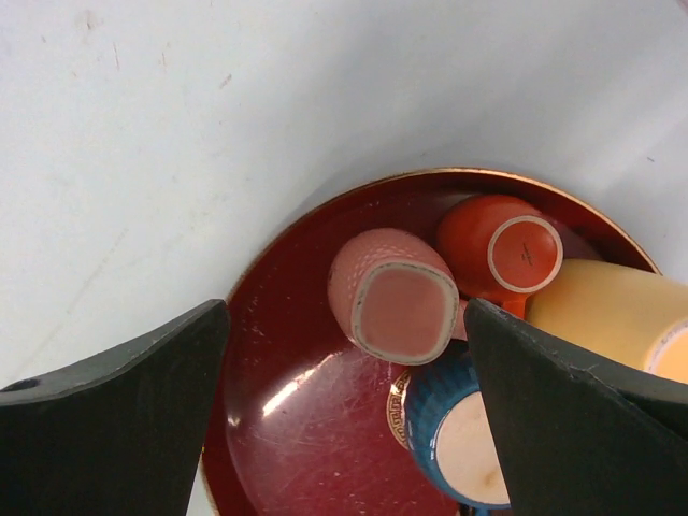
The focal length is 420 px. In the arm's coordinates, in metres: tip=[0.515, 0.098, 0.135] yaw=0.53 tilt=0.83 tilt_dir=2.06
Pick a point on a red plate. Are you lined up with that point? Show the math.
Red plate: at (302, 443)
Going straight down, the gripper lands at: (343, 295)
Gap right in the picture: about -0.025 m
Gap up in the picture: about -0.108 m
Picture right, in the arm's axes = (cos(yaw), sin(yaw)) = (cos(0.53), sin(0.53)) = (0.863, 0.506)
Picture up, in the arm's axes = (-sin(yaw), cos(yaw)) = (-0.506, 0.863)
Move = gap right * picture right + gap up * picture up = -0.025 * (0.863, 0.506) + (-0.108) * (-0.506, 0.863) = (0.033, -0.106) m
Goal = tip + move = (0.515, 0.098) + (0.033, -0.106) = (0.548, -0.008) m
Distance to move = sqrt(0.033^2 + (-0.106)^2) = 0.111 m
Lined up (within 0.02 m)? 0.111 >= 0.02, so no
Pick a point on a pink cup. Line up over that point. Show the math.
Pink cup: at (392, 295)
Going straight down, the gripper lands at: (343, 295)
Gap right in the picture: about 0.020 m
Gap up in the picture: about 0.001 m
Picture right, in the arm's axes = (cos(yaw), sin(yaw)) = (cos(0.53), sin(0.53)) = (0.863, 0.506)
Picture up, in the arm's axes = (-sin(yaw), cos(yaw)) = (-0.506, 0.863)
Move = gap right * picture right + gap up * picture up = 0.020 * (0.863, 0.506) + 0.001 * (-0.506, 0.863) = (0.017, 0.011) m
Goal = tip + move = (0.515, 0.098) + (0.017, 0.011) = (0.532, 0.109) m
Distance to move = sqrt(0.017^2 + 0.011^2) = 0.02025 m
Already lined up (within 0.02 m)? 0.02025 >= 0.02, so no
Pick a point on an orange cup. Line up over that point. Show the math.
Orange cup: at (502, 253)
Going straight down, the gripper lands at: (343, 295)
Gap right in the picture: about 0.079 m
Gap up in the picture: about 0.016 m
Picture right, in the arm's axes = (cos(yaw), sin(yaw)) = (cos(0.53), sin(0.53)) = (0.863, 0.506)
Picture up, in the arm's axes = (-sin(yaw), cos(yaw)) = (-0.506, 0.863)
Move = gap right * picture right + gap up * picture up = 0.079 * (0.863, 0.506) + 0.016 * (-0.506, 0.863) = (0.060, 0.054) m
Goal = tip + move = (0.515, 0.098) + (0.060, 0.054) = (0.575, 0.152) m
Distance to move = sqrt(0.060^2 + 0.054^2) = 0.081 m
Already lined up (within 0.02 m)? 0.081 >= 0.02, so no
